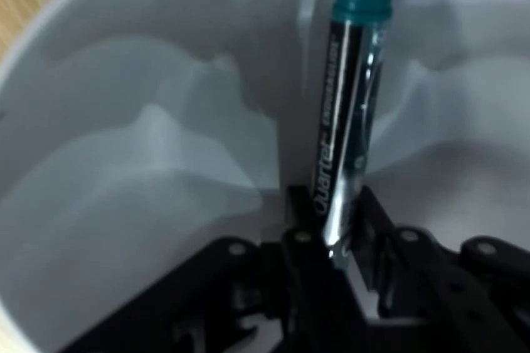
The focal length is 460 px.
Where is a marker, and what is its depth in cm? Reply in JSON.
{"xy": [361, 9], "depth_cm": 11.7}
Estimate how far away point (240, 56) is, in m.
0.146
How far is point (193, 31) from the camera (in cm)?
13.4
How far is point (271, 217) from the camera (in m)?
0.184
